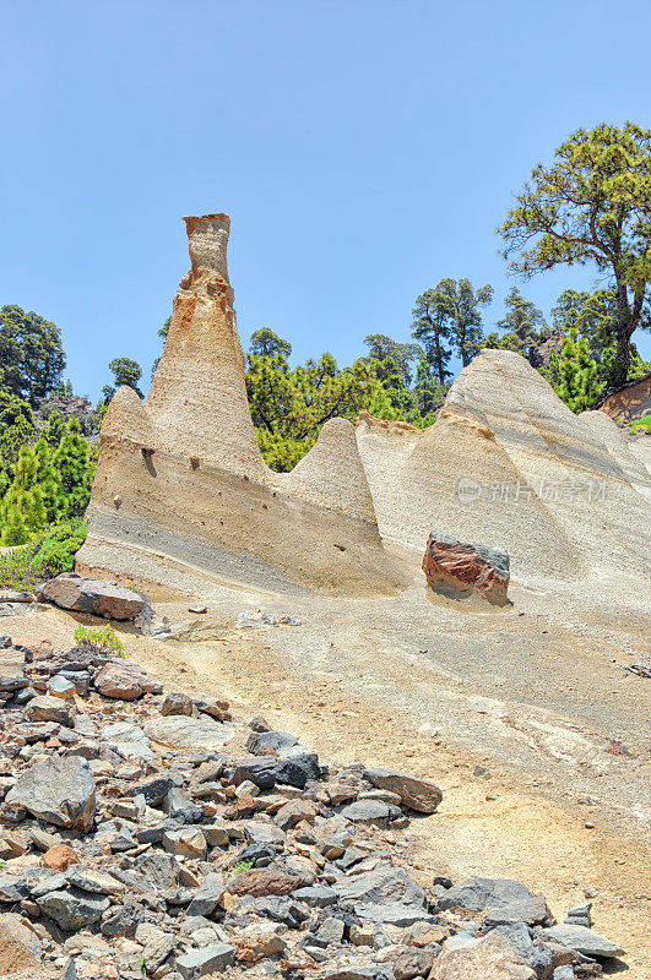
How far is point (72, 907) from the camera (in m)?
3.87
